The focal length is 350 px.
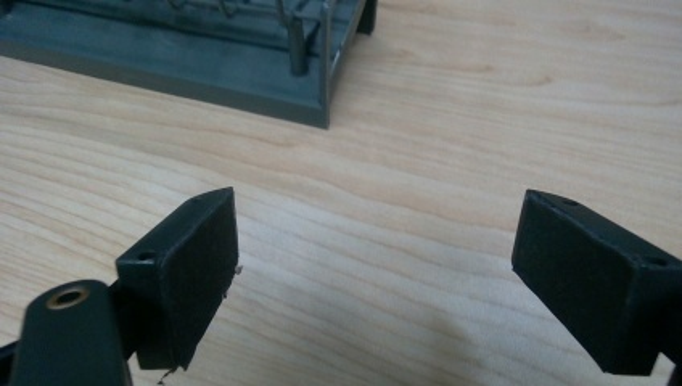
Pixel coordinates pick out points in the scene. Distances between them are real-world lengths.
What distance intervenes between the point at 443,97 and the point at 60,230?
18.7 cm

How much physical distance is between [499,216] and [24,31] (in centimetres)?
27.5

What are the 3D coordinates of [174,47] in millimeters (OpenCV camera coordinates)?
(-89, -78, 186)

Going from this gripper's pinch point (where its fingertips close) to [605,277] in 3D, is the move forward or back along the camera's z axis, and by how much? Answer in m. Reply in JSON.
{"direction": "back", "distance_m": 0.046}

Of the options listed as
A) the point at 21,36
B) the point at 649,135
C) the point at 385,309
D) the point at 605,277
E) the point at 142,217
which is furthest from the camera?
the point at 21,36

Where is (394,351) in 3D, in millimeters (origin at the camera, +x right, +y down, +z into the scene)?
(18, 52, 113)

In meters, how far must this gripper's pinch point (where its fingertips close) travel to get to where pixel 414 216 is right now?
0.038

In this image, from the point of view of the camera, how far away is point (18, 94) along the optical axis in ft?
0.626

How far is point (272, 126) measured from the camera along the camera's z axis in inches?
6.89

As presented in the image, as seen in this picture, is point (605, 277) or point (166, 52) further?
point (166, 52)

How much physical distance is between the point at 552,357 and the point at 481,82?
0.468 ft

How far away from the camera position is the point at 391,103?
0.185 meters

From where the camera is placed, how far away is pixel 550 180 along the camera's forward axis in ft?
0.507

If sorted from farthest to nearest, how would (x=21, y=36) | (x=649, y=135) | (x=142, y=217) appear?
(x=21, y=36)
(x=649, y=135)
(x=142, y=217)

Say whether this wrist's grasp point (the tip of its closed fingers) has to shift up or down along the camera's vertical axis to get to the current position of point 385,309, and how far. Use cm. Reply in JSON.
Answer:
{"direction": "down", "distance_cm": 3.4}

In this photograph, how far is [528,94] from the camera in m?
0.190

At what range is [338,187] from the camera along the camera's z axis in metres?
0.152

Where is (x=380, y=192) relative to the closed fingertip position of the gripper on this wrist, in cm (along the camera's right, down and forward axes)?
(0.8, -0.7, 3.9)

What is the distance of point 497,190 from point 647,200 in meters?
0.063

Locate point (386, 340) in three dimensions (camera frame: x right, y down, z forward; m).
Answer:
(0.015, 0.049, 0.116)

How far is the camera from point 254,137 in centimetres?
17.0

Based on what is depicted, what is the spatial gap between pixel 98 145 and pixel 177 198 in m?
0.056

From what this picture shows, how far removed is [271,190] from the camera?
151mm

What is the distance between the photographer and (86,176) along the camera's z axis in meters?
0.156

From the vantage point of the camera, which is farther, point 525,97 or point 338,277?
point 525,97

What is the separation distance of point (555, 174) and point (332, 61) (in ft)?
0.380

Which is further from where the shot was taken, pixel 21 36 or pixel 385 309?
pixel 21 36
